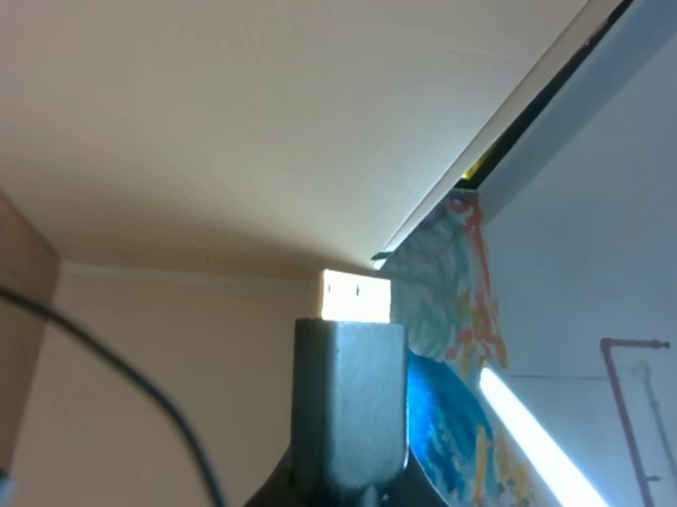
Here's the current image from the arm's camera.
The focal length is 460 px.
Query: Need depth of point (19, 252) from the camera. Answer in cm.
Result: Estimated at 86.4 centimeters.
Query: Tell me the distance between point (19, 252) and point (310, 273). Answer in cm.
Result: I get 60.1 centimeters.
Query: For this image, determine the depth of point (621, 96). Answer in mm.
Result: 2435 millimeters, roughly.
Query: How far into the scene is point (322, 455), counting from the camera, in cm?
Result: Close to 6.6 centimeters.
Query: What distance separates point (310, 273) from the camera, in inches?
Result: It's about 45.3 inches away.
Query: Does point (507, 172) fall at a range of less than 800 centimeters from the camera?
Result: yes
